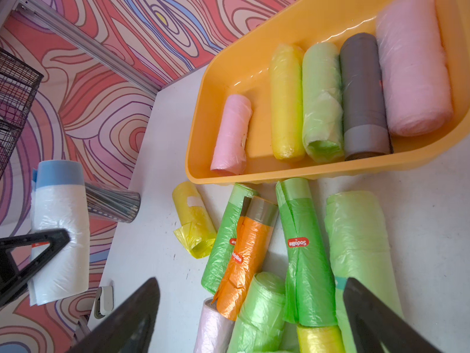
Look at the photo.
In the gripper's forward direction, the gap from the tips to the green roll @ 355,223 measures 88 millimeters.
Aiming the tool tip at the pink roll @ 416,82 without moving forward requires 159 millimeters right and 78 millimeters up.
In the photo, the yellow roll @ 196,232 is found to the left of the gripper.
Looking through the camera, the pink roll @ 416,82 is about 192 millimeters away.
For the fingertips to be even with the yellow roll @ 196,232, the arm must advance 188 millimeters.
